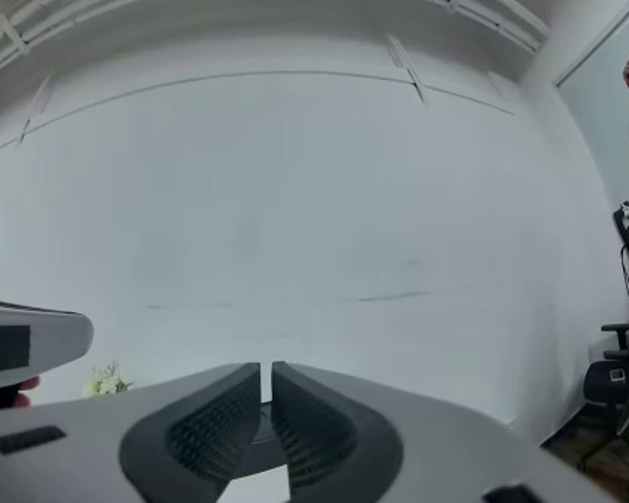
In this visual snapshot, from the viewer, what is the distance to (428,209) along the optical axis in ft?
2.687

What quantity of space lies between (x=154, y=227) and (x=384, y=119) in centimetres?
99.6

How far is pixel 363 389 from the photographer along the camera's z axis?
80 mm

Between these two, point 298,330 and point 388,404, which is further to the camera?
point 298,330

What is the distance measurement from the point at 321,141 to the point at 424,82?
31.59 inches

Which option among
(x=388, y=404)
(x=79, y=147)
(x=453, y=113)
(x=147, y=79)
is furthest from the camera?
(x=453, y=113)

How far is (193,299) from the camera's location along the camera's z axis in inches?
23.67

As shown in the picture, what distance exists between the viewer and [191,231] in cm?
64.3

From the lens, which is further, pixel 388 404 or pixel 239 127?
pixel 239 127

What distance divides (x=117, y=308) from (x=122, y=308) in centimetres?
1.9

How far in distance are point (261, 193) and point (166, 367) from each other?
0.645 meters

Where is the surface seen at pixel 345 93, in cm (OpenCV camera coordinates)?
(16.2, -68.5, 88.7)

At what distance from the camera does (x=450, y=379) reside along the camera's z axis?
2.297 ft

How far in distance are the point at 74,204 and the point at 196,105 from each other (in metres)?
0.658

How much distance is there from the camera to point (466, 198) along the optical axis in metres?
0.871

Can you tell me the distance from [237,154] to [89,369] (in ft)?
3.083

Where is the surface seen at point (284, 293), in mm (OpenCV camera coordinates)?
(-86, 127, 659)

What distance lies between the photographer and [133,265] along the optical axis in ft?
1.905

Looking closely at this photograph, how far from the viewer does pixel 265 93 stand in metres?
0.817

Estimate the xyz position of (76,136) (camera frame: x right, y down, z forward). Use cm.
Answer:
(-108.7, -57.4, 61.9)

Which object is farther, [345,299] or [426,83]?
[426,83]

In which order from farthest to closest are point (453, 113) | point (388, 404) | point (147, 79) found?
1. point (453, 113)
2. point (147, 79)
3. point (388, 404)

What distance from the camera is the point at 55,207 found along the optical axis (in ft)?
1.777
